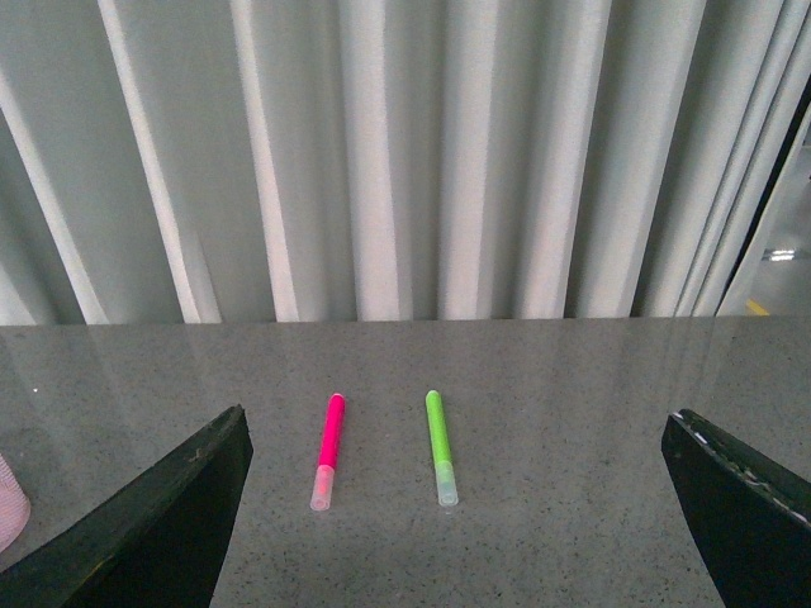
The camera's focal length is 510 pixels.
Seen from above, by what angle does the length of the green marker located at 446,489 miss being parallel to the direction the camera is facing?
approximately 2°
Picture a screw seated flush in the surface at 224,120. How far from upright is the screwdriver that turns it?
approximately 87°
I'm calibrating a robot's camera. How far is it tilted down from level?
approximately 28°
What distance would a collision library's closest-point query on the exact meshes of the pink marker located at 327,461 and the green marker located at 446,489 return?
approximately 3 inches
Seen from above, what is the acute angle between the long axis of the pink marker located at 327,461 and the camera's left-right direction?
approximately 90°
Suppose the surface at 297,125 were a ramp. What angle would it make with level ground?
approximately 87°
